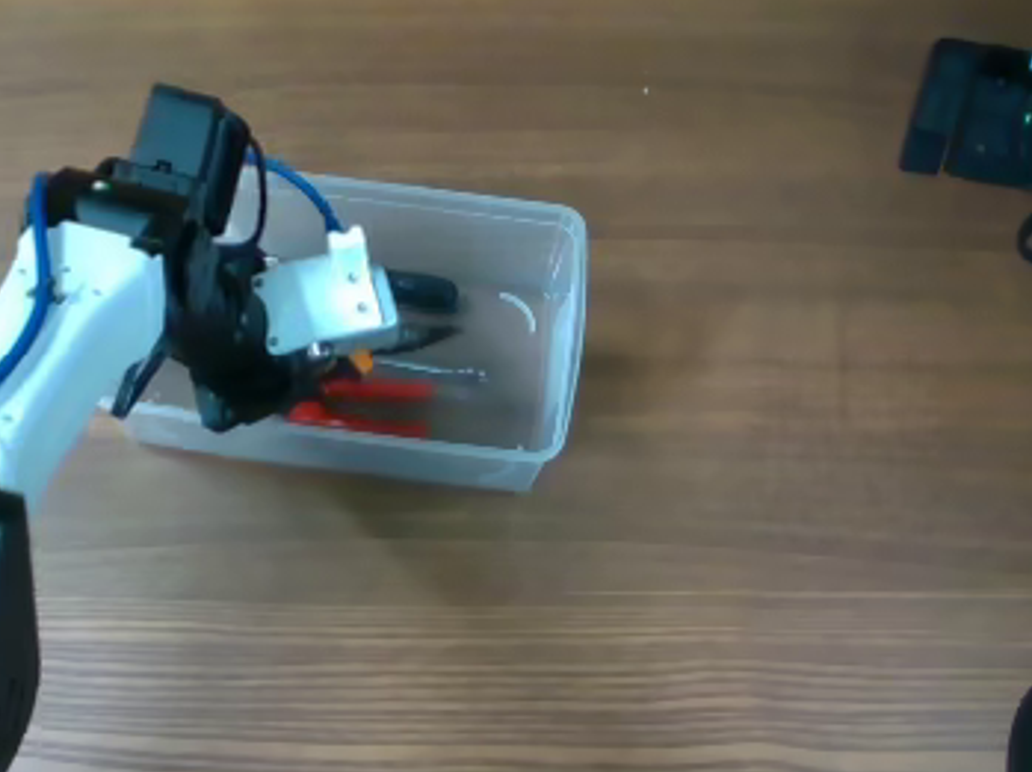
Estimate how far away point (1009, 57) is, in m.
0.67
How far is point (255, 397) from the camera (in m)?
0.79
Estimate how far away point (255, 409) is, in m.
0.79
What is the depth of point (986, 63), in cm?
67.6
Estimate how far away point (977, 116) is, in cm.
68.2
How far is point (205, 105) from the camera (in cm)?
70.1
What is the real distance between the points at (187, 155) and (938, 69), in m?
0.39
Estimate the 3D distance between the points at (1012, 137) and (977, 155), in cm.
1.9
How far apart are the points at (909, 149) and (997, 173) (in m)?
0.05
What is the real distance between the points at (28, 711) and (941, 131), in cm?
54.3
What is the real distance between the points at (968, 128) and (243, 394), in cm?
41.2
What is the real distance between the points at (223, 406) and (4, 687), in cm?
32.3
